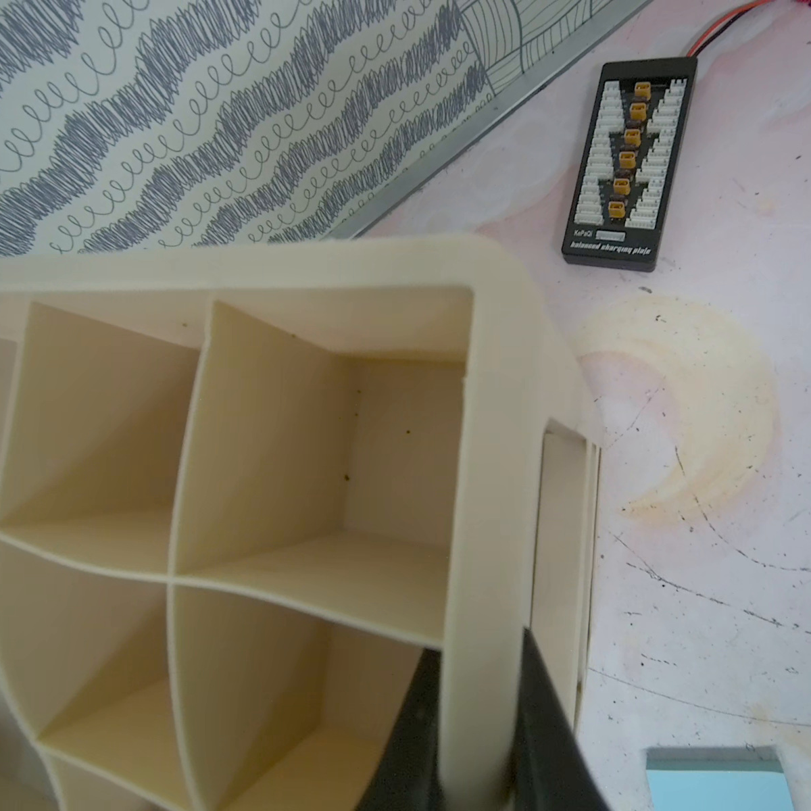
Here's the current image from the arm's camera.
| length estimate for the black connector board at [643, 94] (mm) | 147 |
| the black connector board at [643, 94] grip opening (mm) | 67 |
